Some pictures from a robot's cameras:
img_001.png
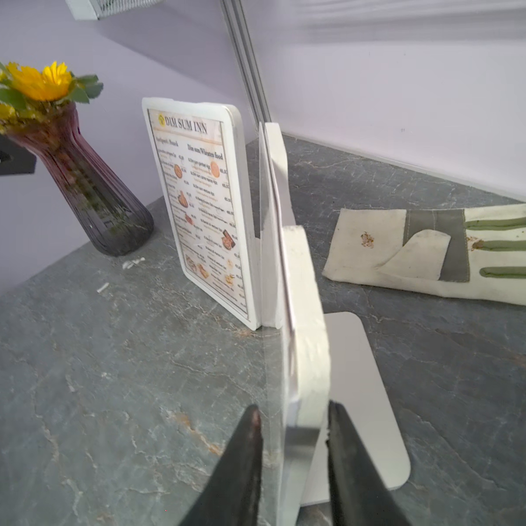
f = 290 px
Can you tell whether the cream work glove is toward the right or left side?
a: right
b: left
a
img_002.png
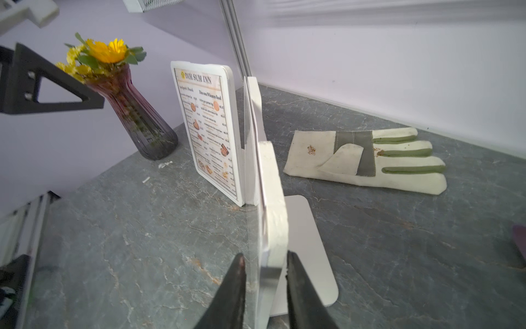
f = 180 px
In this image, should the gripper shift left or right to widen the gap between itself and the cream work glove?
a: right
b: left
b
